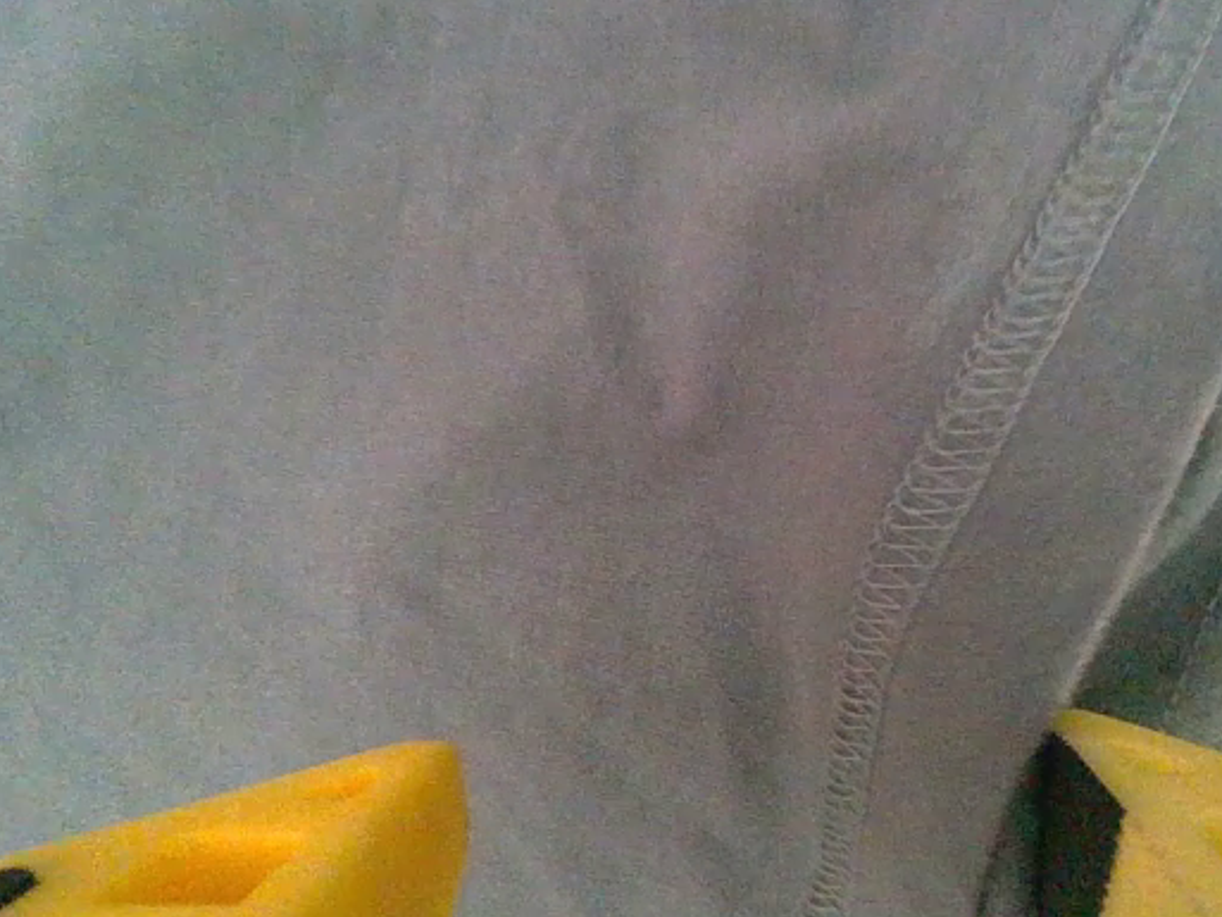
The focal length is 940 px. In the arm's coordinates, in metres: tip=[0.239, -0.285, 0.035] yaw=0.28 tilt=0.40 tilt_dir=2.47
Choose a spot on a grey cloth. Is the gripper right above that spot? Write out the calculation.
Grey cloth: at (503, 239)
Going straight down, the gripper lands at: (786, 670)
Error right in the image ≈ -0.037 m
Error up in the image ≈ 0.053 m
Image right, in the arm's axes = (cos(yaw), sin(yaw)) = (cos(0.28), sin(0.28)) = (0.961, 0.276)
Image up, in the arm's axes = (-sin(yaw), cos(yaw)) = (-0.276, 0.961)
Move = error right × image right + error up × image up = -0.037 × (0.961, 0.276) + 0.053 × (-0.276, 0.961) = (-0.050, 0.041) m
Goal = tip + move = (0.239, -0.285) + (-0.050, 0.041) = (0.189, -0.244) m
Distance to move = √((-0.050)² + 0.041²) = 0.065 m
Lined up (within 0.02 m)? 0.065 ≥ 0.02, so no
